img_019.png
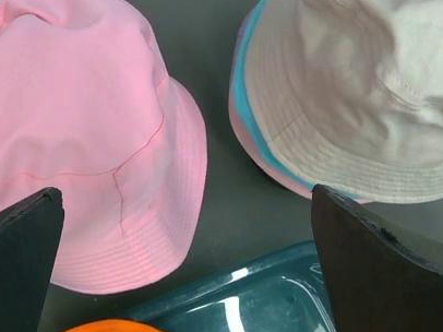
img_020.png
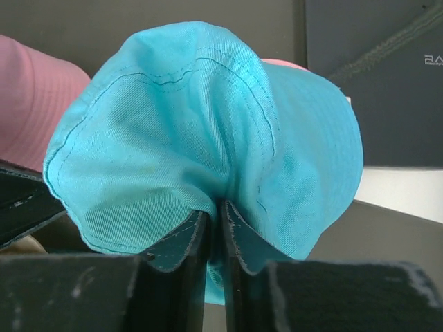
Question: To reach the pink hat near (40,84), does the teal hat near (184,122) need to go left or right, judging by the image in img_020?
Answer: left

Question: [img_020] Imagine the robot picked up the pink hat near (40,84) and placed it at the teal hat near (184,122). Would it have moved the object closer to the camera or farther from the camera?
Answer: closer

